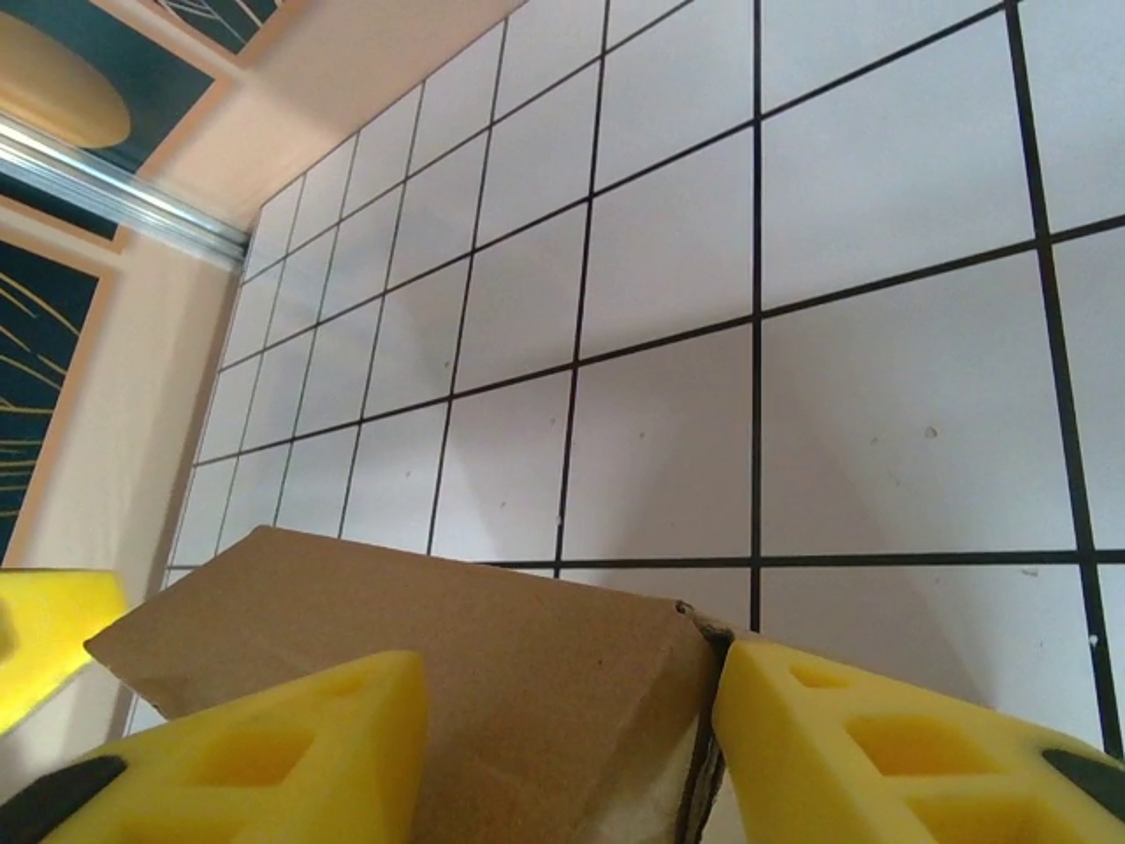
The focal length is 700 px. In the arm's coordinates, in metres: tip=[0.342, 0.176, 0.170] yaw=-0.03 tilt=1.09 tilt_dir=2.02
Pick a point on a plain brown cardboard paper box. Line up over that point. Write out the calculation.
Plain brown cardboard paper box: at (572, 690)
Where the gripper would land: (577, 685)
Offset right in the image ≈ 0.000 m
Offset up in the image ≈ -0.001 m
Image right, in the arm's axes = (cos(yaw), sin(yaw)) = (cos(-0.03), sin(-0.03)) = (1.000, -0.030)
Image up, in the arm's axes = (-sin(yaw), cos(yaw)) = (0.030, 1.000)
Move = offset right · image right + offset up · image up = 0.000 · (1.000, -0.030) + (-0.001) · (0.030, 1.000) = (0.000, -0.001) m
Goal = tip + move = (0.342, 0.176) + (0.000, -0.001) = (0.342, 0.175) m
Distance to move = √(0.000² + (-0.001)²) = 0.001 m
Already lined up (within 0.02 m)? 0.001 < 0.02, so yes
